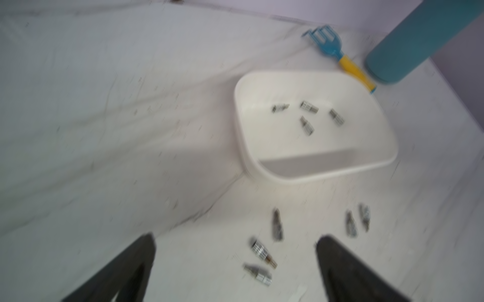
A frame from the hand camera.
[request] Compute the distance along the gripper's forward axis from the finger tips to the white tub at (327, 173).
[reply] 11.2 centimetres more.
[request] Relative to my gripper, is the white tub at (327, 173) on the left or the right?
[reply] From what I can see, right.
